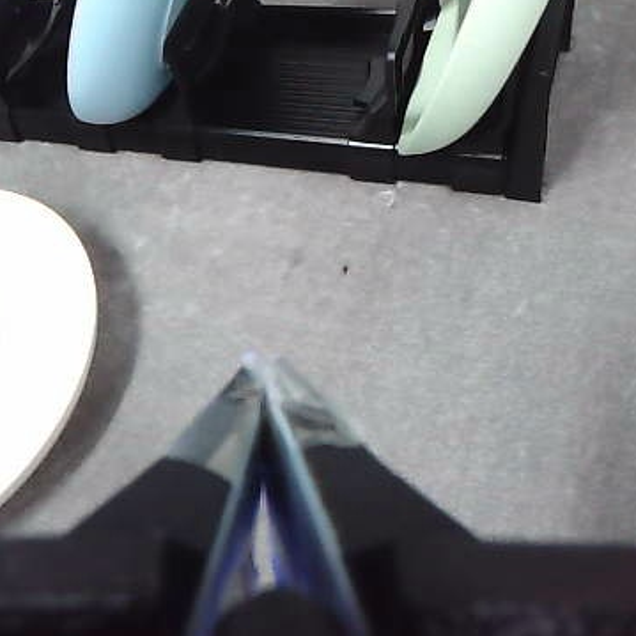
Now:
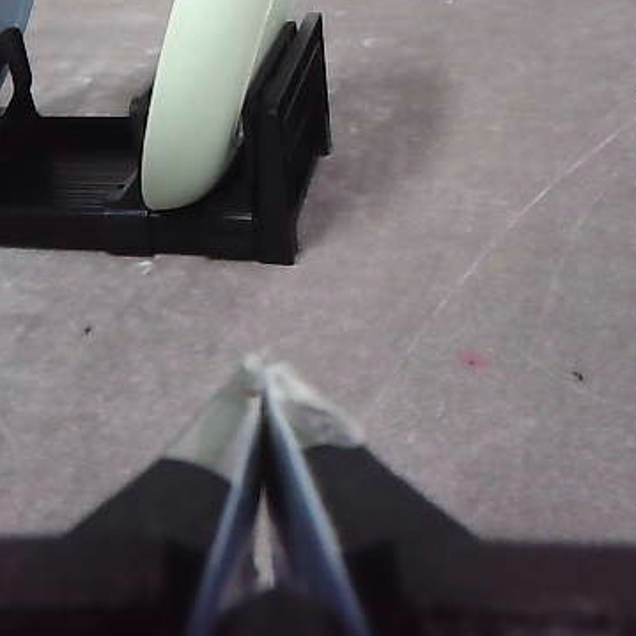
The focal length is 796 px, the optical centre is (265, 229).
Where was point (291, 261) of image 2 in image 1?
[538, 197]
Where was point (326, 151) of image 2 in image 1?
[568, 47]
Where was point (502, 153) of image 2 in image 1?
out of view
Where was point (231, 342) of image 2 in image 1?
[486, 294]
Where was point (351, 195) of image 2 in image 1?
[599, 112]
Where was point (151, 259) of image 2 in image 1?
[393, 187]
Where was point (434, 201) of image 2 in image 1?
out of view
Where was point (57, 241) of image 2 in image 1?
[301, 163]
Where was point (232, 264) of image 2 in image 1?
[478, 199]
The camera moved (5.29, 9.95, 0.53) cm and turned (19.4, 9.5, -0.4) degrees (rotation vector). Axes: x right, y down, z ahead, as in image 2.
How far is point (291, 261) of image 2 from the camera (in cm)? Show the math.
Match in image 1: (538, 197)
Lens distortion: small
Corrected for the turn = (538, 197) rotated by (-19.4, -9.5, 0.4) degrees = (404, 471)
Shift in y = 471 - 261 = 210 px
Pixels from centre = 471 - 229 = 242 px
Depth = (focal length * move down - pixels from centre * move ahead) / shift = (796 * 9.95 - 242 * 0.53) / 210 = (7920.2 - 128.26) / 210 = 7791.94 / 210 = 37.1 cm
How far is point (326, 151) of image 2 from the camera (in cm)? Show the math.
Match in image 1: (568, 47)
Lens distortion: small
Corrected for the turn = (568, 47) rotated by (-19.4, -9.5, 0.4) degrees = (420, 324)
Shift in y = 324 - 151 = 173 px
Pixels from centre = 324 - 229 = 95 px
Depth = (focal length * move down - pixels from centre * move ahead) / shift = (796 * 9.95 - 95 * 0.53) / 173 = (7920.2 - 50.35) / 173 = 7869.85 / 173 = 45.5 cm
